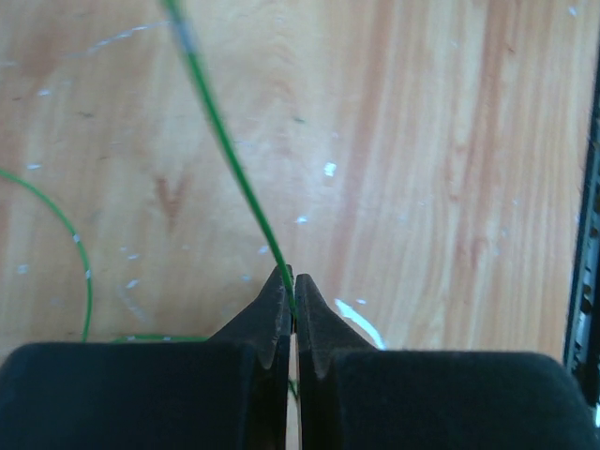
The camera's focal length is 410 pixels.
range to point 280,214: 0.176 metres.
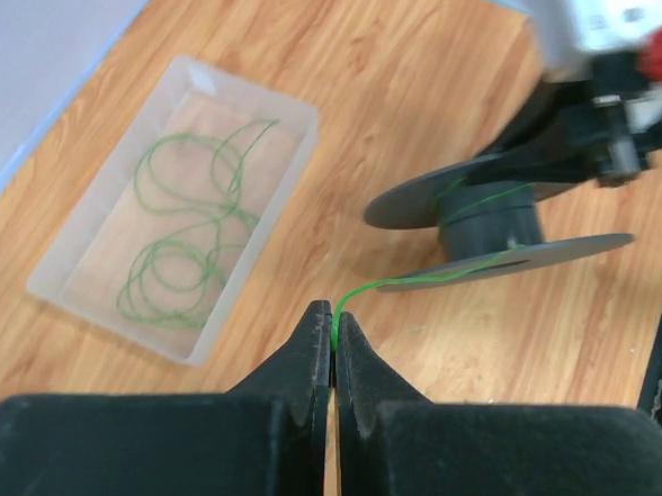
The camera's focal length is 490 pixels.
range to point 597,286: 0.522 metres.
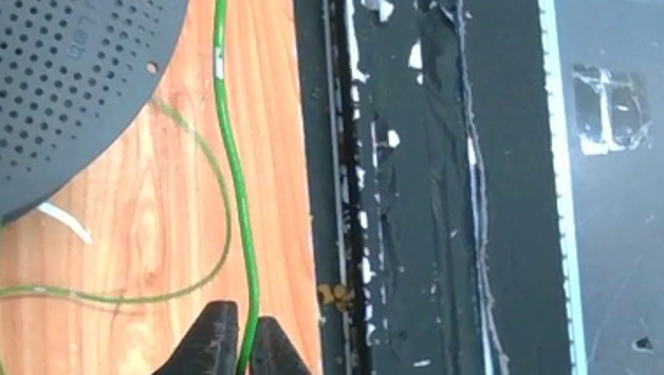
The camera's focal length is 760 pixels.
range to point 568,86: 0.422 metres.
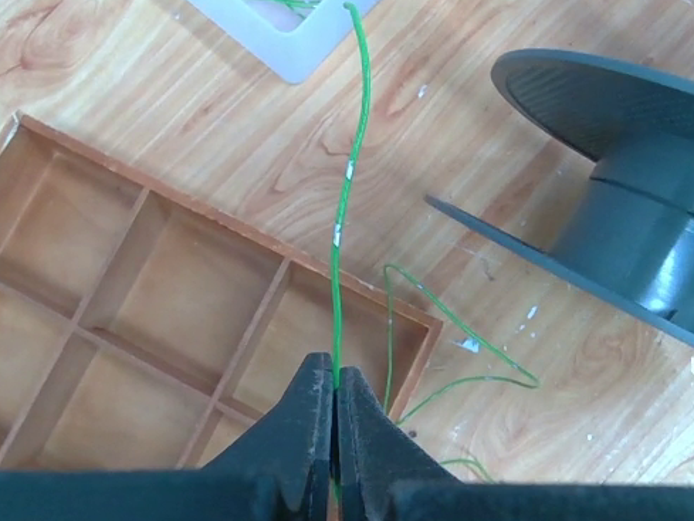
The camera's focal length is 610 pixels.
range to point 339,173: 0.379 metres.
